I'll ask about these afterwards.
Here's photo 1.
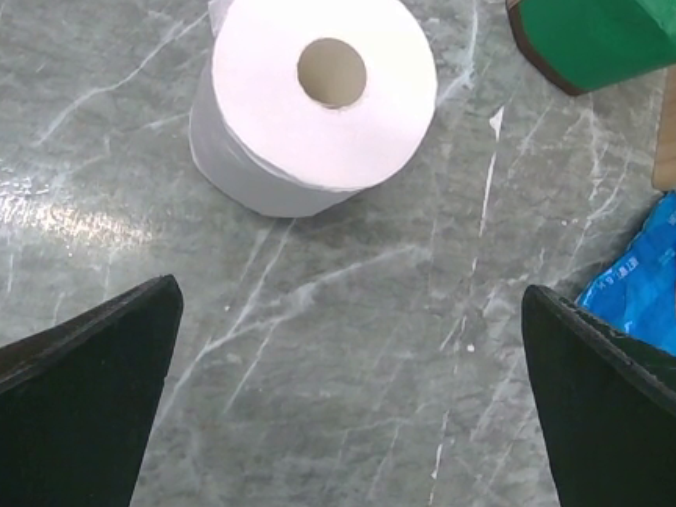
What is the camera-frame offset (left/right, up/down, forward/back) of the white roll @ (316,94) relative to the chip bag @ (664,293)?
23.1 cm to the left, then 11.2 cm up, then 12.3 cm back
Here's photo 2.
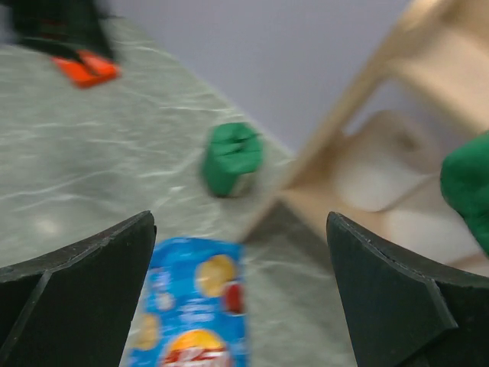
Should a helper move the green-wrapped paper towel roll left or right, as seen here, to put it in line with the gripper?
right
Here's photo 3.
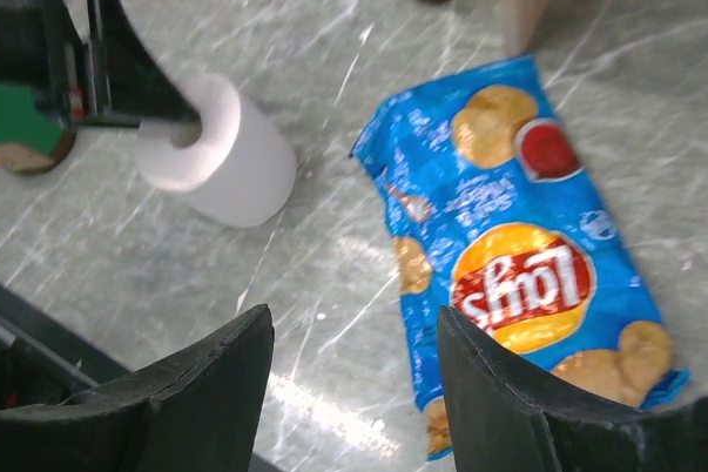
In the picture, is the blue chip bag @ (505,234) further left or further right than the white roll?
right
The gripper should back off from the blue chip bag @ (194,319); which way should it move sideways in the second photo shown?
right
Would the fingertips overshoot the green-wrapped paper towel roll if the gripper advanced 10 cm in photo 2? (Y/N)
N
